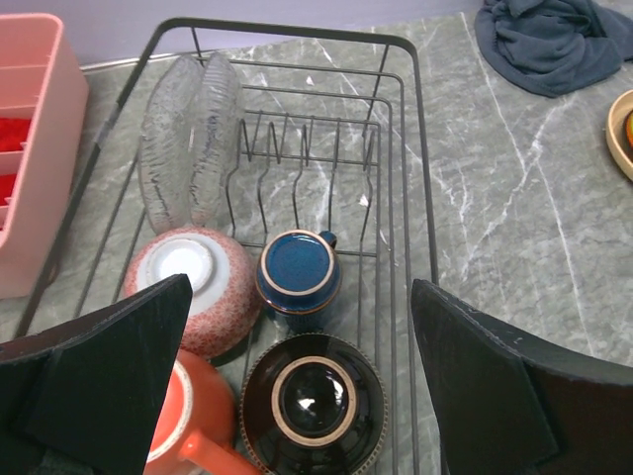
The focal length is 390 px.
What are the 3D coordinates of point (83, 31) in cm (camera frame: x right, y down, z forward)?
(-28.7, -25.9, 47.4)

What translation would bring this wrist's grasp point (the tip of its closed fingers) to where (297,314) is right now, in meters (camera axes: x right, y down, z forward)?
(-0.006, 0.034, 0.120)

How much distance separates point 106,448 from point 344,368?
6.96 inches

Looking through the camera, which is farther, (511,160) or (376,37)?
(511,160)

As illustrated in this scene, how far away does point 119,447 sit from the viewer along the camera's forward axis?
9.8cm

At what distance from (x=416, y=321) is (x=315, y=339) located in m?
0.15

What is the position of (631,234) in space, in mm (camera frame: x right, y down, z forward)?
(340, -6, 412)

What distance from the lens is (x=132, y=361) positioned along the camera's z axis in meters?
0.10

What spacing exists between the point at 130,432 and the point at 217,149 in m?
0.24

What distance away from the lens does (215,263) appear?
29.5cm

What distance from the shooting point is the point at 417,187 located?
1.411 feet

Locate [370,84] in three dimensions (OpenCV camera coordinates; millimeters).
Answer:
(73, -204, 507)

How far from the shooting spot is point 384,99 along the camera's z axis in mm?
485

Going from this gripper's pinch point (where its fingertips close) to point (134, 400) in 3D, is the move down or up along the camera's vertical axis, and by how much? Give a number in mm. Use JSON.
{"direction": "down", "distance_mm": 26}

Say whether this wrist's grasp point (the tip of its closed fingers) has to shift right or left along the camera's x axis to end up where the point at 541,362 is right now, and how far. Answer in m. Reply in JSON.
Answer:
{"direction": "right", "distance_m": 0.048}

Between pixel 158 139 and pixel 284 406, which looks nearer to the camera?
pixel 284 406

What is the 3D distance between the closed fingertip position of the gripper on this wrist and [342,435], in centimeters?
13.2

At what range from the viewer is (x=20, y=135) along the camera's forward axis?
36.5cm

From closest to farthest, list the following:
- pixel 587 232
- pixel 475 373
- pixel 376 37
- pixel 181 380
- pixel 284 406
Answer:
pixel 475 373
pixel 181 380
pixel 284 406
pixel 376 37
pixel 587 232

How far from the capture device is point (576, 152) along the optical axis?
464 mm

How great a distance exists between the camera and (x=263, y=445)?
0.25 meters

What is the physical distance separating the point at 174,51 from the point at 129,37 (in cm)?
5.7

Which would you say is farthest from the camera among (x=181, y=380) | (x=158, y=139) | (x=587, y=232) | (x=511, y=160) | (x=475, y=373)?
(x=511, y=160)

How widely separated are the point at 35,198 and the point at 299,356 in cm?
26.8

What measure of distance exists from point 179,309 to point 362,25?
0.56m

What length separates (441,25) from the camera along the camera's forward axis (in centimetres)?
57.5

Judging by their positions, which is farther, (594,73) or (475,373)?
(594,73)
